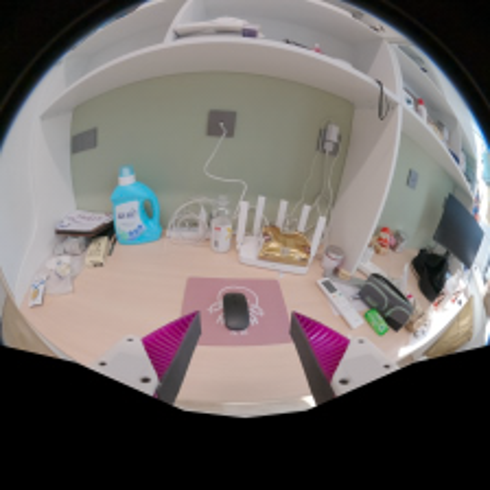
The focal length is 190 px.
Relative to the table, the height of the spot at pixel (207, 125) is 399 mm.
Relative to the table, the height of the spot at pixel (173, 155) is 289 mm.
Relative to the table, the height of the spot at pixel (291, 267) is 27 mm.
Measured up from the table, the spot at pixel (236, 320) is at 25 mm.
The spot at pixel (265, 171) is 255 mm above the table.
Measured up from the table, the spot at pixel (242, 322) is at 23 mm.
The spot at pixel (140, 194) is 183 mm above the table.
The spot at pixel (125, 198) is 179 mm above the table.
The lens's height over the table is 385 mm.
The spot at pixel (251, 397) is 0 mm above the table.
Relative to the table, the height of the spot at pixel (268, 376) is 0 mm.
